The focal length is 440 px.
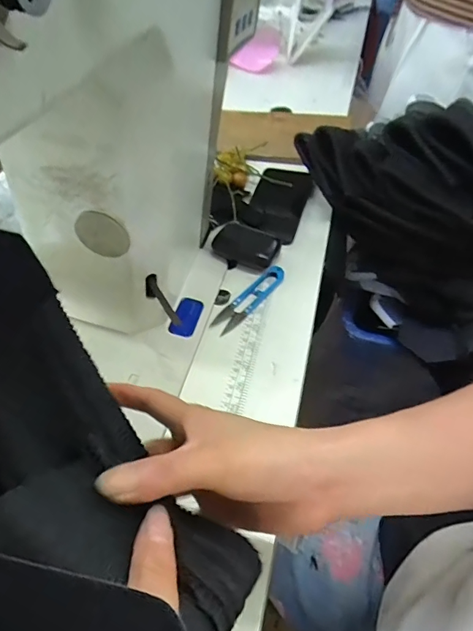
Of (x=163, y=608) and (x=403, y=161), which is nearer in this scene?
(x=163, y=608)

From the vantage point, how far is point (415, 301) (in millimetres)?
697

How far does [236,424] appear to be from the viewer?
0.846 ft

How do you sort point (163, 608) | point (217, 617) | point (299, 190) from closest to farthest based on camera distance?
point (163, 608) < point (217, 617) < point (299, 190)

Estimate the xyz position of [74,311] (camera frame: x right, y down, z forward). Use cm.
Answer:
(-17.0, -0.4, 46.6)

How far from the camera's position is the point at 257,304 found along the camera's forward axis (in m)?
0.524

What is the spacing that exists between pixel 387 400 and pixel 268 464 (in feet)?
2.084

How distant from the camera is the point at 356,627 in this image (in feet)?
1.502

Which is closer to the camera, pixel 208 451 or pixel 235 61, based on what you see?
pixel 208 451

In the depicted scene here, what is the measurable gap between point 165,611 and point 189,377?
29.5cm

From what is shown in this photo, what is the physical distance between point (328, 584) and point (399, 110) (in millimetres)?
1370

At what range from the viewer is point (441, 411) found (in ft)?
0.963

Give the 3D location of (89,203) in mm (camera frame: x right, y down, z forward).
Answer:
(-118, -90, 352)

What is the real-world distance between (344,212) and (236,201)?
0.154m

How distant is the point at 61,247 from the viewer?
399 millimetres

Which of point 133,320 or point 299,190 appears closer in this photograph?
point 133,320

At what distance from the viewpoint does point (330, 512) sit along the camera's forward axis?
25.0cm

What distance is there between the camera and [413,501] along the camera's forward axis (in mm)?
263

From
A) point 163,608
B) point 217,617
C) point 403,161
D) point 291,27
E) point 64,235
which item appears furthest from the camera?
point 291,27

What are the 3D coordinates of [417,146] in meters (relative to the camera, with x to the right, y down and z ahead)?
(0.227, -0.212, 0.549)

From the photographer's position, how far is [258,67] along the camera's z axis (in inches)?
46.77

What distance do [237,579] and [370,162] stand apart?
1.711 ft

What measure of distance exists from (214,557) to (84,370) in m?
0.145
